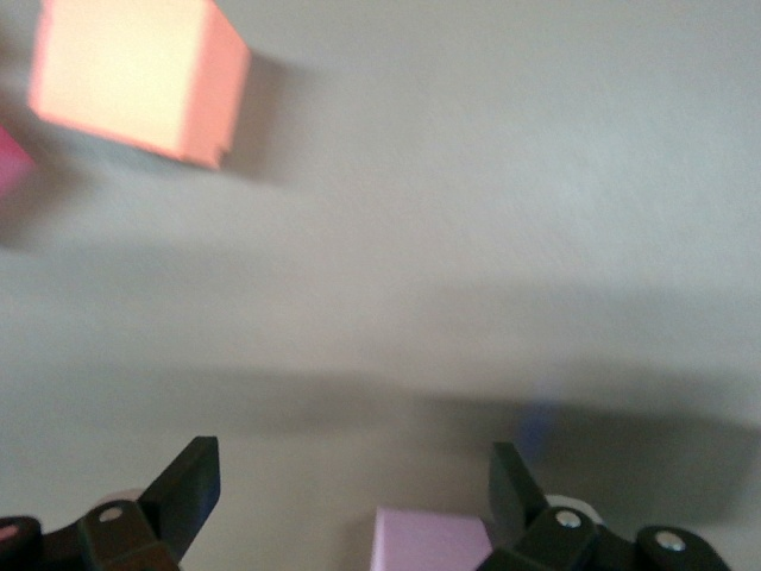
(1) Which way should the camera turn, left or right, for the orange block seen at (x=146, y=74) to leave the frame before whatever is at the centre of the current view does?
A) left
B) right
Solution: B
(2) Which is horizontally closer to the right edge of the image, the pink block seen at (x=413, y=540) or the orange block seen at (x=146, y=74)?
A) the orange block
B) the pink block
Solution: B
